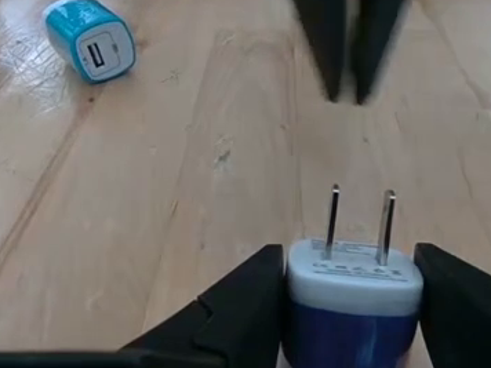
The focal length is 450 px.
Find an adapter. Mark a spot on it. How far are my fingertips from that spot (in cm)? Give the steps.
Where the fingertips would meet: pixel (347, 262), depth: about 10.9 cm
Adapter: pixel (352, 280), depth: about 9.1 cm
Forward = object depth - fingertip depth = 9.1 - 10.9 = -1.8 cm
Right of the fingertips: about -0.1 cm
Down from the fingertips: about 0.1 cm
Distance = sqrt(forward^2 + right^2 + down^2) = sqrt((-1.8)^2 + (-0.1)^2 + 0.1^2) = 1.8 cm
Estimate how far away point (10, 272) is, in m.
0.139
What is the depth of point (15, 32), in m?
0.259
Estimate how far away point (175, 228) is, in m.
0.156
